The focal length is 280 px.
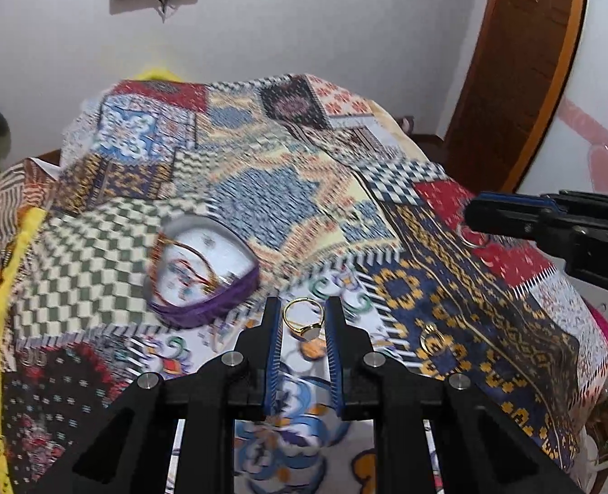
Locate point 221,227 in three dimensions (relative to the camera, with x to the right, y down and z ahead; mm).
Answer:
(-74, -17, 244)

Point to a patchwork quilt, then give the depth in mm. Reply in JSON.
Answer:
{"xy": [286, 198], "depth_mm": 308}

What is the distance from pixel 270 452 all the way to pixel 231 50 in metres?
1.45

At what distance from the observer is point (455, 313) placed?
7.77 inches

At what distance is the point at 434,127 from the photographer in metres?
1.99

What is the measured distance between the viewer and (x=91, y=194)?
317 millimetres

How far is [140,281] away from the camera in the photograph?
0.753 ft

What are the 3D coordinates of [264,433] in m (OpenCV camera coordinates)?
(-0.023, 0.111, 0.138)

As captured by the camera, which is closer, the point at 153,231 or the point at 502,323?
the point at 502,323

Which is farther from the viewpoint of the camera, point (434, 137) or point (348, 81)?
point (434, 137)

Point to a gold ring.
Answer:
[304, 319]

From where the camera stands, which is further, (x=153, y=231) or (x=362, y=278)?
(x=153, y=231)

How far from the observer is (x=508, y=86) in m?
1.25

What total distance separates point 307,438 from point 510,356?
0.15 m

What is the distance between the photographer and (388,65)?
4.651 ft

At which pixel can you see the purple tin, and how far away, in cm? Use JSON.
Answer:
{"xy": [209, 302], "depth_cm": 20.3}

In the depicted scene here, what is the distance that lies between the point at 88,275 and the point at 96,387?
111 millimetres

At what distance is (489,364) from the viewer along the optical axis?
15.3 cm

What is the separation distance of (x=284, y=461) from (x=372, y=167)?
0.34 m

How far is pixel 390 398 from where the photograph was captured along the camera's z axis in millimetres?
62
